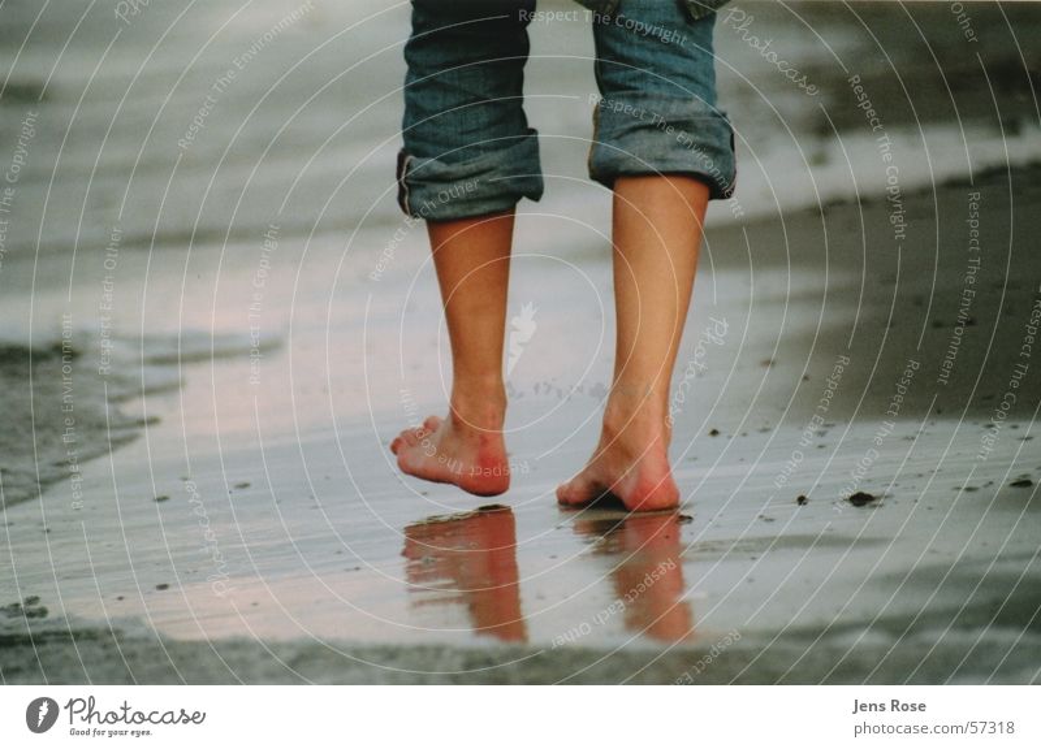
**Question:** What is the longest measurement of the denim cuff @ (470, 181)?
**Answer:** 0.17 m

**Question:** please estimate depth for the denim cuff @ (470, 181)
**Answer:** 2.62 m

